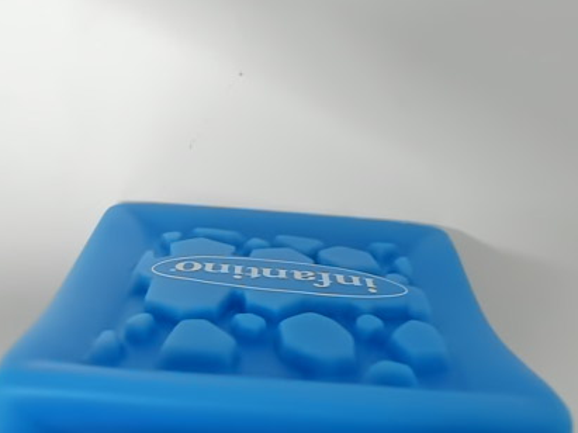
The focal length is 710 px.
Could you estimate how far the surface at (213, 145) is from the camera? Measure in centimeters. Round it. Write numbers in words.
eleven centimetres
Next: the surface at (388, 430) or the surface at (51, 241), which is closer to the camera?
the surface at (388, 430)
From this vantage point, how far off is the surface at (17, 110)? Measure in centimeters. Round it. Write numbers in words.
eleven centimetres
